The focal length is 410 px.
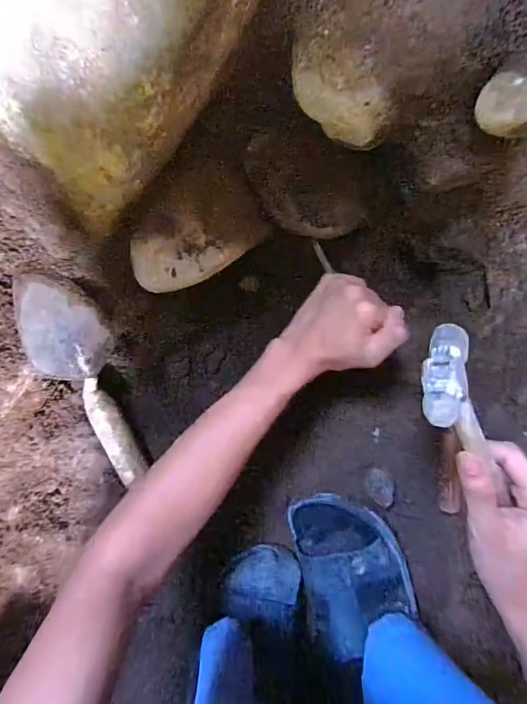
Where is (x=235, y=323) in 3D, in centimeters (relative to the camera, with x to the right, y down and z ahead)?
(-4.5, -4.9, 58.6)

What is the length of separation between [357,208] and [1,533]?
55.6 cm

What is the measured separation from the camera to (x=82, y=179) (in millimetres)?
350

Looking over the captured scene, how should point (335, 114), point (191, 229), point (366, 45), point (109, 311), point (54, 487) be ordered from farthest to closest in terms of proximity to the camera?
point (54, 487) > point (109, 311) > point (191, 229) > point (335, 114) > point (366, 45)

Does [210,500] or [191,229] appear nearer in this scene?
[210,500]

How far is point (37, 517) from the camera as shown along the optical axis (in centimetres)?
51.3

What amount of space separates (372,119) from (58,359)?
387 mm

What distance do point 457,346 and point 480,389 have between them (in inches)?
9.43

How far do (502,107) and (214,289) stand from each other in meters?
0.38

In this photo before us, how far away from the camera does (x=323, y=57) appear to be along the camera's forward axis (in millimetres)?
314

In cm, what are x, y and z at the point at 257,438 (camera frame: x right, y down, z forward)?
(-0.8, 7.0, 39.0)

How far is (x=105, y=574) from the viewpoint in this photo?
31.1 cm

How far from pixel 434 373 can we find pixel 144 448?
35.6 centimetres

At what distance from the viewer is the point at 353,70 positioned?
0.31m

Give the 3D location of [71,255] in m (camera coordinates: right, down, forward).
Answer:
(-0.215, -0.111, 0.428)

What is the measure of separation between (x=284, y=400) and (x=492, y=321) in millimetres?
269

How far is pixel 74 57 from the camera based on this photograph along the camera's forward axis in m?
0.26

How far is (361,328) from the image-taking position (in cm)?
37.5

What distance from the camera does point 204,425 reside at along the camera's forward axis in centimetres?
38.5

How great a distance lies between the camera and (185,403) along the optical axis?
0.56m

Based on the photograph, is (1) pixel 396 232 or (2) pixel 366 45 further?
(1) pixel 396 232

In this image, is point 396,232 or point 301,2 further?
point 396,232

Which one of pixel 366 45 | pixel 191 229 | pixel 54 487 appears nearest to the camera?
pixel 366 45
